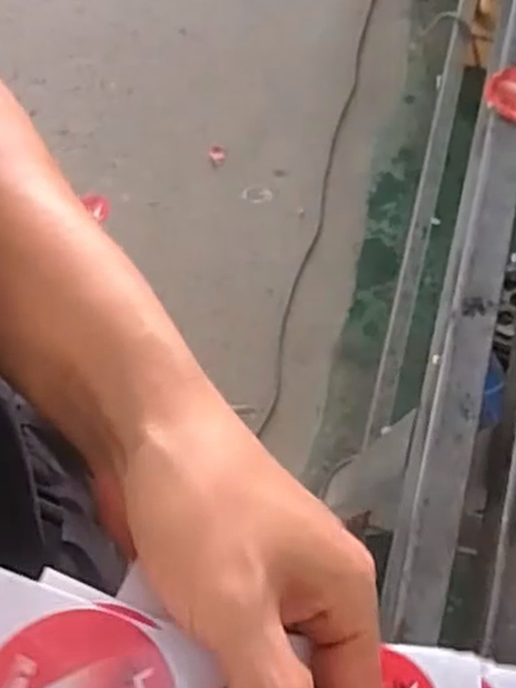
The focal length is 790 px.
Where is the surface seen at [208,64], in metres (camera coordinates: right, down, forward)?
(-0.114, -0.622, 1.737)

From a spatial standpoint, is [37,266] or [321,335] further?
[321,335]

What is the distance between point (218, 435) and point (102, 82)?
1609 millimetres

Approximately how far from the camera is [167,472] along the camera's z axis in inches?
10.31

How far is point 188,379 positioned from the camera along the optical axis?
28.1 cm

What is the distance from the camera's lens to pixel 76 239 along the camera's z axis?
29.8 centimetres

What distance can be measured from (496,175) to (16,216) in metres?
0.489

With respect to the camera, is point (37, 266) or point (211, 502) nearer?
point (211, 502)

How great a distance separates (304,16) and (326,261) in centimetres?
63.4

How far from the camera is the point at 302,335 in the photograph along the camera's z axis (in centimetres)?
143.8

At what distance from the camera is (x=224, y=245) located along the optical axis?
1545 millimetres

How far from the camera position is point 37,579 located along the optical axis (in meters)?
0.261

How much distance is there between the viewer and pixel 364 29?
1737 mm

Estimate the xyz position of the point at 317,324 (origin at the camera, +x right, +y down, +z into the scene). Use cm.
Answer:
(10.6, -3.6, 144.1)

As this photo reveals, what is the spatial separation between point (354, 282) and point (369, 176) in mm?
238

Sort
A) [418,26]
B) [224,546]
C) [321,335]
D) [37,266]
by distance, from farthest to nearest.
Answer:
[418,26] > [321,335] > [37,266] > [224,546]

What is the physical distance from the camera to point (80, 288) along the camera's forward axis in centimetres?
29.1

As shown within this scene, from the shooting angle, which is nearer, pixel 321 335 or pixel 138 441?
pixel 138 441

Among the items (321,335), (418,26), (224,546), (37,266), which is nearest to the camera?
(224,546)

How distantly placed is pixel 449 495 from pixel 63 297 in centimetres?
40.2

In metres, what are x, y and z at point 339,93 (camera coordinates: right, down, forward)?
(0.169, -0.535, 1.681)

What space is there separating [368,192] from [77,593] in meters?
1.407

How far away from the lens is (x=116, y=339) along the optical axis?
283mm
